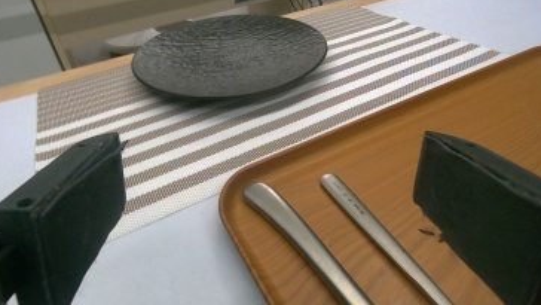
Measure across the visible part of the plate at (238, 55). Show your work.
Real span ≈ 19.8 cm
Edges: (135, 56), (324, 56)
Apparent span = 324 − 135 = 189 px
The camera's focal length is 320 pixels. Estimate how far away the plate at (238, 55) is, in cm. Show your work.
Distance = focal length × real span ÷ apparent span = 320 × 19.8 ÷ 189 = 33.5 cm
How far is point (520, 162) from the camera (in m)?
0.205
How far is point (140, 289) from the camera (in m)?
0.164
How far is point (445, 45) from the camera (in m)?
0.361
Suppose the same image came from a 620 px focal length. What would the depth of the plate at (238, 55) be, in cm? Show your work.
Distance = focal length × real span ÷ apparent span = 620 × 19.8 ÷ 189 = 65.0 cm
